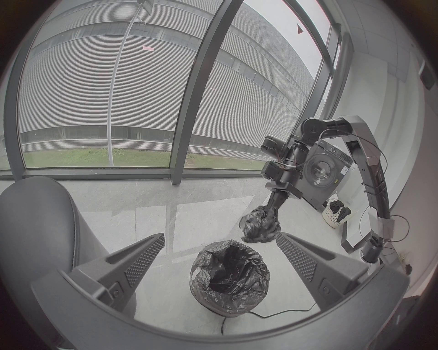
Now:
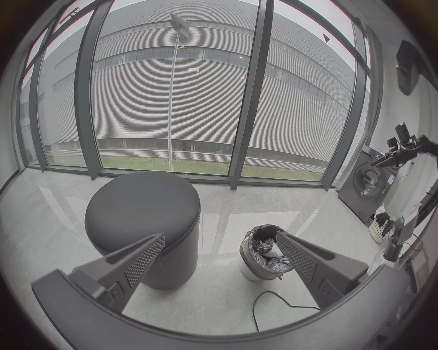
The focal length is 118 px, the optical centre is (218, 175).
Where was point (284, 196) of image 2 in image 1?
[235, 188]
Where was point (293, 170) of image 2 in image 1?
[244, 160]
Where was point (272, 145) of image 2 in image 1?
[222, 131]
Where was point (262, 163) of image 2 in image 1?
[210, 152]
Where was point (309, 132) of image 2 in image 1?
[263, 120]
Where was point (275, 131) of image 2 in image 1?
[227, 115]
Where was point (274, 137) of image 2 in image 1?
[225, 122]
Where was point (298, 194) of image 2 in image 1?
[250, 184]
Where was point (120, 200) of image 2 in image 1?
out of view
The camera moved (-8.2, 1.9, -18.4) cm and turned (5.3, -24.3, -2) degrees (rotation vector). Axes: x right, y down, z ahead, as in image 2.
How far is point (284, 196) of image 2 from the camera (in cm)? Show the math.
Same point in image 1: (235, 188)
Lens distortion: too large to triangulate
Depth ≈ 112.3 cm
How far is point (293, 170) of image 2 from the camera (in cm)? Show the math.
Same point in image 1: (244, 160)
Lens distortion: too large to triangulate
Depth ≈ 126.8 cm
